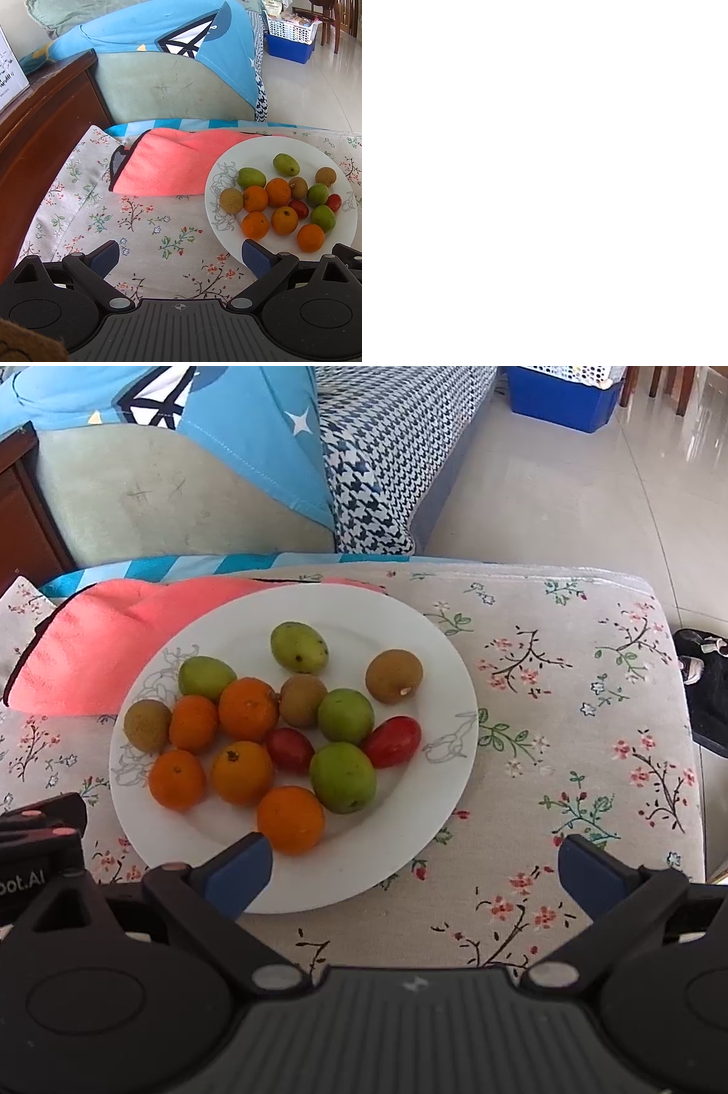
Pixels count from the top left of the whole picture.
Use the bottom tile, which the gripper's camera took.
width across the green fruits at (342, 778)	1.1 in
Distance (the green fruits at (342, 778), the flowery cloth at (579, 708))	5.7 in
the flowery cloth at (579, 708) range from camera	10.3 in
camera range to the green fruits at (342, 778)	8.1 in
